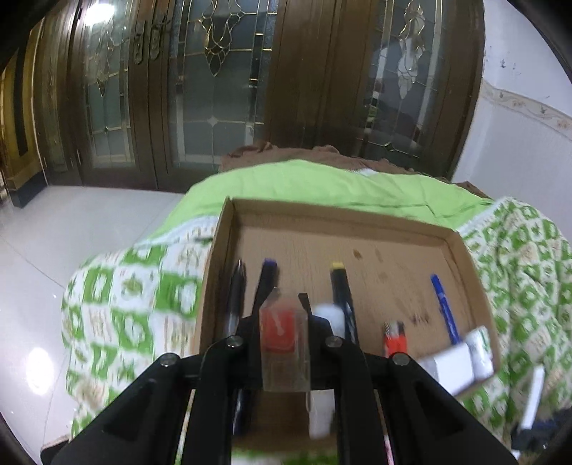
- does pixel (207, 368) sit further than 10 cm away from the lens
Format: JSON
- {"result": false}
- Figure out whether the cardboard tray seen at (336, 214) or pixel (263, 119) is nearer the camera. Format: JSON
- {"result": "cardboard tray seen at (336, 214)"}
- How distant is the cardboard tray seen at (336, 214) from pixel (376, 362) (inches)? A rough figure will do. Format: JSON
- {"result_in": 7}
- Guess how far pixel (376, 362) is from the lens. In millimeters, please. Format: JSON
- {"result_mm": 72}
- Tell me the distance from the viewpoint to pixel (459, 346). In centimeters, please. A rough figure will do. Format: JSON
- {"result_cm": 14}
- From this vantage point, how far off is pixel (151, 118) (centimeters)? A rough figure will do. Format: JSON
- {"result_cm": 88}
